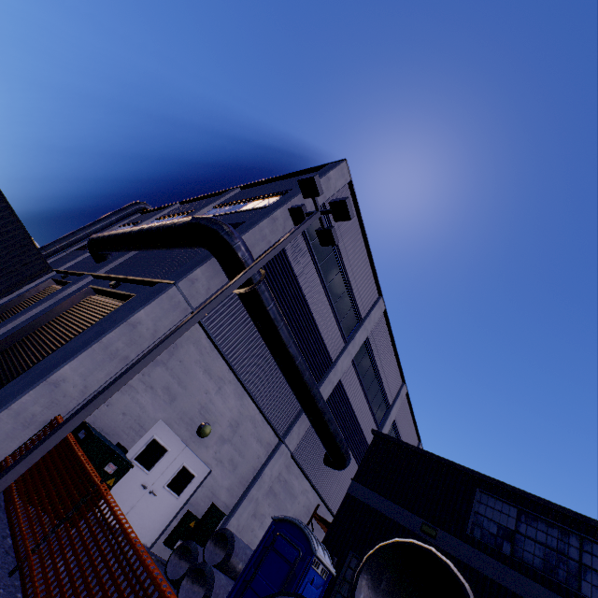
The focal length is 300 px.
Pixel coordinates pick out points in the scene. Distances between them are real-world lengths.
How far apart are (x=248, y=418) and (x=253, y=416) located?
270mm

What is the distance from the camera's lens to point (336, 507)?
54.3 feet

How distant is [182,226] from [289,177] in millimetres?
9306

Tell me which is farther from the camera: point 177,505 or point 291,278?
point 291,278

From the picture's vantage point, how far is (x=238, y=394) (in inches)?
420

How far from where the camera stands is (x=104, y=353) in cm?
720

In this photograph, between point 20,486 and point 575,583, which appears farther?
point 575,583

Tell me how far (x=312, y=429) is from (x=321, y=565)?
6755mm

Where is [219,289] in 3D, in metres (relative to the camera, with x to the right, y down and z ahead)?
(-2.53, -0.31, 9.48)

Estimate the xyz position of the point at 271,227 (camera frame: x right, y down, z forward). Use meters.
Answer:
(-1.00, -2.60, 10.87)

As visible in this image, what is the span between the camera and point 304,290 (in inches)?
507

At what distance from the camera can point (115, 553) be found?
3.58 m

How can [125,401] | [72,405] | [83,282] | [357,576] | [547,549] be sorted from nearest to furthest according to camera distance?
1. [357,576]
2. [72,405]
3. [125,401]
4. [547,549]
5. [83,282]

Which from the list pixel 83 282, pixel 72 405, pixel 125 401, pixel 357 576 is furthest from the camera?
pixel 83 282

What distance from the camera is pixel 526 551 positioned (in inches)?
341

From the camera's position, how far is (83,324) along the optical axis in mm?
10023

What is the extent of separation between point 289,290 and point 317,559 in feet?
27.3

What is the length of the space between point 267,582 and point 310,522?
29.7 feet

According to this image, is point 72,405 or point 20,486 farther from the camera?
point 72,405

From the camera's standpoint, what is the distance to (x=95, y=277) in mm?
13305

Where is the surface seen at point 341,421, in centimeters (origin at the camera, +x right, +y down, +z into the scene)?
(229, 663, 1614)

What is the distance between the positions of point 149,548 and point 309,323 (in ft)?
29.9

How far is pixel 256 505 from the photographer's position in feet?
37.9
